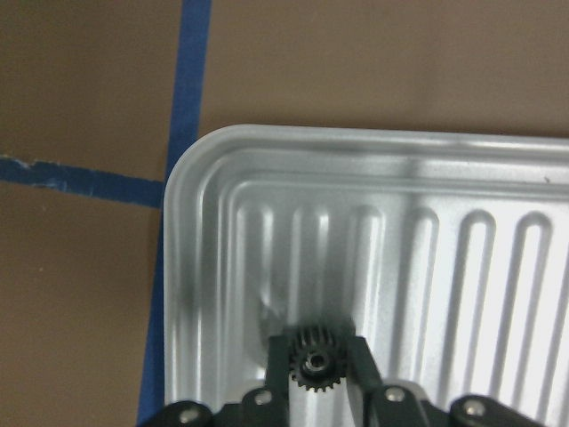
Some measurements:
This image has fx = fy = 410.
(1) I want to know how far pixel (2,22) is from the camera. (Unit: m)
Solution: 0.141 metres
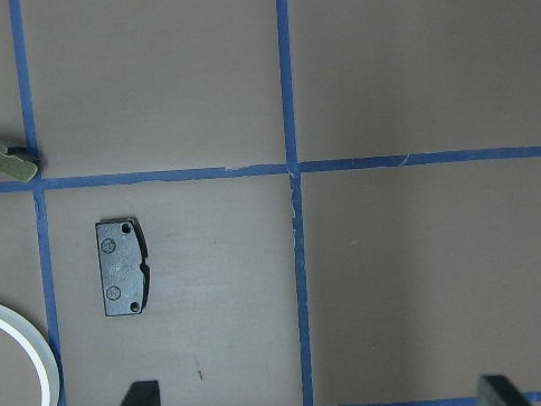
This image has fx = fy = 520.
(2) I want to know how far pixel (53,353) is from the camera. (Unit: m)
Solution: 0.501 metres
